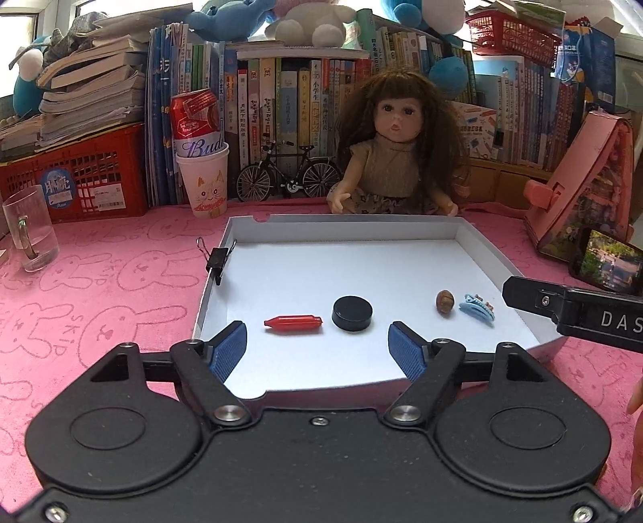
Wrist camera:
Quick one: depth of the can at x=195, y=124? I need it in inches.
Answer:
13.2 inches
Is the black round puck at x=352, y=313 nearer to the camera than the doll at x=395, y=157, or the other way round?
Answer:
The black round puck
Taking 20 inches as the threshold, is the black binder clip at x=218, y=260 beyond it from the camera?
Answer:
No
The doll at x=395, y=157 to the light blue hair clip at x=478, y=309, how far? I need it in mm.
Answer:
236 millimetres
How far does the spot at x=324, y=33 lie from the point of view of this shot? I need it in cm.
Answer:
38.4 centimetres
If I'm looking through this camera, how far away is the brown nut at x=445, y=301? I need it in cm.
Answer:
26.0 centimetres
